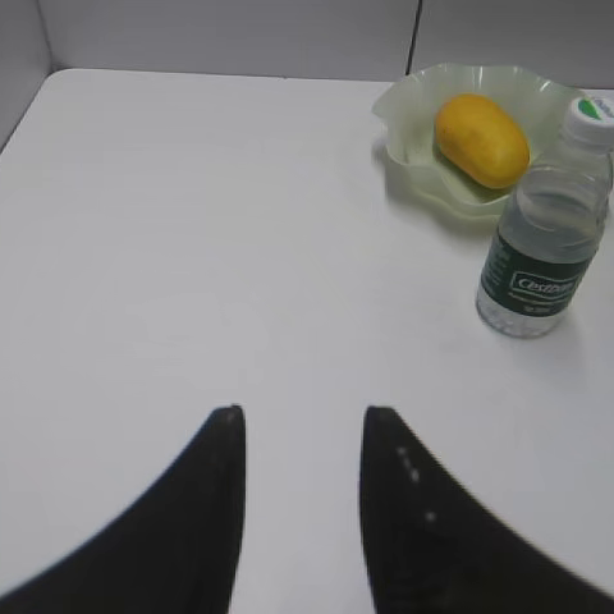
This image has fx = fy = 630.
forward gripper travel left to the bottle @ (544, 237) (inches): 10.7
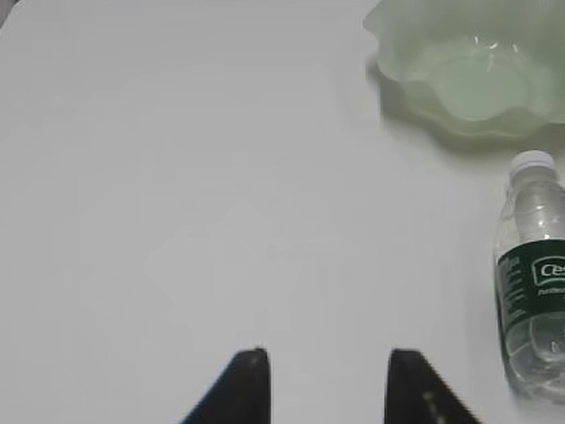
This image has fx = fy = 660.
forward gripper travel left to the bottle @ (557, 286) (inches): 9.3
